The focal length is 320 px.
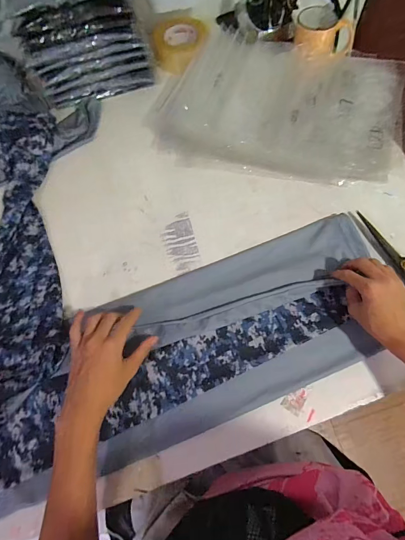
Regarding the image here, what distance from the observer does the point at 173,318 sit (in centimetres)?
49.0

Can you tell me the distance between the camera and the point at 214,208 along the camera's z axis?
576 millimetres

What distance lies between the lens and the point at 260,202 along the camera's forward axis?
57.4cm

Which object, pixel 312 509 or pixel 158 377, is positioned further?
pixel 158 377

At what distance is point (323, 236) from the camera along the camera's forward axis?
526 mm

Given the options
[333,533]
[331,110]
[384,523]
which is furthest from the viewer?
[331,110]

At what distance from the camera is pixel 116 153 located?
2.113 ft

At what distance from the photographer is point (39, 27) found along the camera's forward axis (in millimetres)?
540

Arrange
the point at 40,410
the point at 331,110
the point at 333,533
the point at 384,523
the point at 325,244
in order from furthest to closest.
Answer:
the point at 331,110
the point at 325,244
the point at 40,410
the point at 384,523
the point at 333,533

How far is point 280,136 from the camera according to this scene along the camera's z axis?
58.8cm

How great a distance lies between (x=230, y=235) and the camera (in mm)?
554

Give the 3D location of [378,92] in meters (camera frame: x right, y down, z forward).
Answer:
(0.327, -0.331, 0.576)

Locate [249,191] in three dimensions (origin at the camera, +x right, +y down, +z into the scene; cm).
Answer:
(8.8, -14.6, 58.3)

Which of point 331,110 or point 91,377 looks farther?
point 331,110

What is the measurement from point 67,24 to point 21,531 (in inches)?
30.68

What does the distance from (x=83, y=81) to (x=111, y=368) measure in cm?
58.8

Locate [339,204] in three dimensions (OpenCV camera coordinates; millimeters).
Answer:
(250, -120, 569)

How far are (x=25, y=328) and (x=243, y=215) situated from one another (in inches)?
16.04

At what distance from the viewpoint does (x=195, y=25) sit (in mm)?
725

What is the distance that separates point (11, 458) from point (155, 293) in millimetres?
292

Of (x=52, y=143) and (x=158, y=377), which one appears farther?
(x=52, y=143)

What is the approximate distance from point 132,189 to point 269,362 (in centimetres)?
40.1

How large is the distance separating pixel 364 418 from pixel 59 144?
54.70 inches
